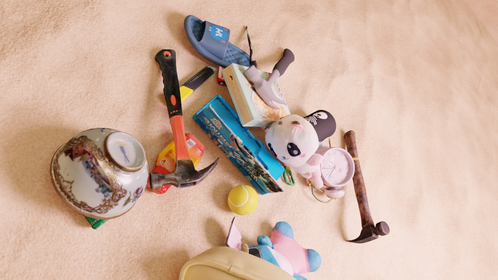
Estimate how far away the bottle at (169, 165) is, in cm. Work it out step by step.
Edges: (151, 190), (203, 146)
True span: about 13.5 cm
Span in pixels = sqrt((203 - 151)^2 + (190 - 146)^2) = 68 px
Focal length: about 360 px
Distance from the camera = focal length * true span / span in pixels = 360 * 13.5 / 68 = 71.5 cm
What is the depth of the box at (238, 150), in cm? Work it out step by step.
Edges: (204, 105), (282, 191)
True span: about 25.7 cm
Span in pixels = sqrt((282 - 204)^2 + (191 - 105)^2) = 116 px
Distance from the camera = focal length * true span / span in pixels = 360 * 25.7 / 116 = 79.8 cm
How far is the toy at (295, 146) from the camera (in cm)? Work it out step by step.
Edges: (293, 114), (294, 171)
True span: about 13.4 cm
Span in pixels = sqrt((294 - 293)^2 + (171 - 114)^2) = 57 px
Distance from the camera = focal length * true span / span in pixels = 360 * 13.4 / 57 = 84.6 cm
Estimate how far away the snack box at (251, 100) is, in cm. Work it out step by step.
Edges: (237, 64), (262, 127)
True span: about 16.4 cm
Span in pixels = sqrt((262 - 237)^2 + (127 - 64)^2) = 68 px
Distance from the camera = focal length * true span / span in pixels = 360 * 16.4 / 68 = 86.8 cm
